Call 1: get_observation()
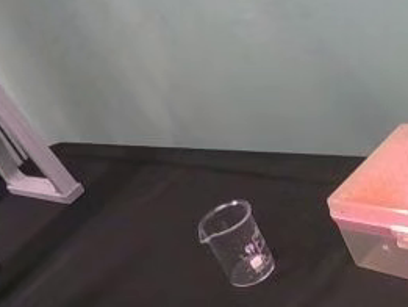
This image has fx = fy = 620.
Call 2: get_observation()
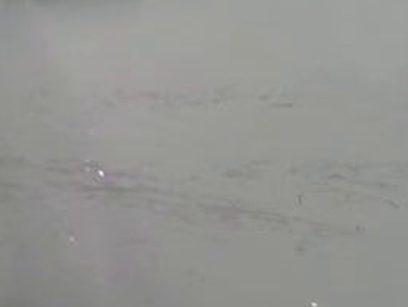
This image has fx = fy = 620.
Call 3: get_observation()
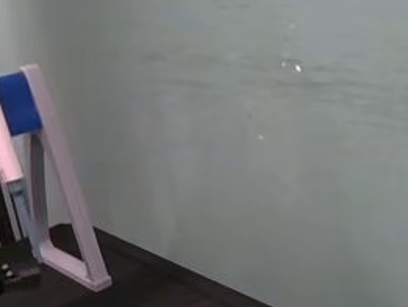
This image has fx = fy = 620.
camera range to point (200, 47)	105.6 cm
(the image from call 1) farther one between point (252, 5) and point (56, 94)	point (56, 94)
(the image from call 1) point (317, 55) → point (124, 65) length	44.9 cm
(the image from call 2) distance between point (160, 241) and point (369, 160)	31.1 cm
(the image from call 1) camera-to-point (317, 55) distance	86.2 cm
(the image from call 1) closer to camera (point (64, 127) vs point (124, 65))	point (124, 65)
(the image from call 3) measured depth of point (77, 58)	136.6 cm
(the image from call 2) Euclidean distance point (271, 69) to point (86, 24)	26.9 cm
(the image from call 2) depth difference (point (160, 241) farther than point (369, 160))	18.4 cm
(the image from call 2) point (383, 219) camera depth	65.0 cm
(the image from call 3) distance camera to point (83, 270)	77.3 cm
